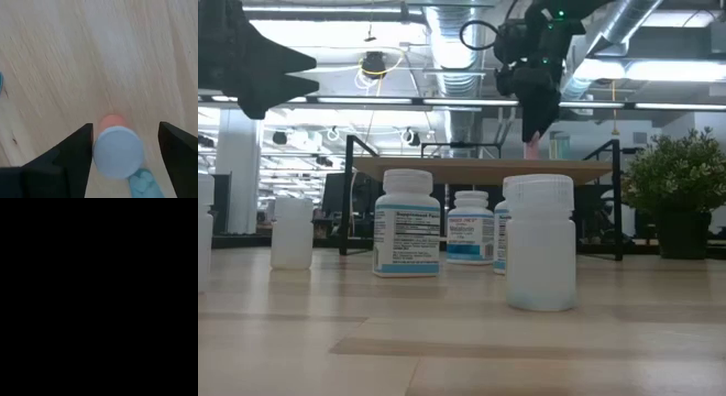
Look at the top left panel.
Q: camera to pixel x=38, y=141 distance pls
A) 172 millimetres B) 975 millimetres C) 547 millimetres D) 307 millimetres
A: D)
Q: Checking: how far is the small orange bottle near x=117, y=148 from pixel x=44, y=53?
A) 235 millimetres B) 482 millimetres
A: A)
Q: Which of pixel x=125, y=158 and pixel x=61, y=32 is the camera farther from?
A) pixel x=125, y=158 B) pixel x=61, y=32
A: B)
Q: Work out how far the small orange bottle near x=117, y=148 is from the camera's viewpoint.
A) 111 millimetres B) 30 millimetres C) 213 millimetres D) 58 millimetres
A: A)
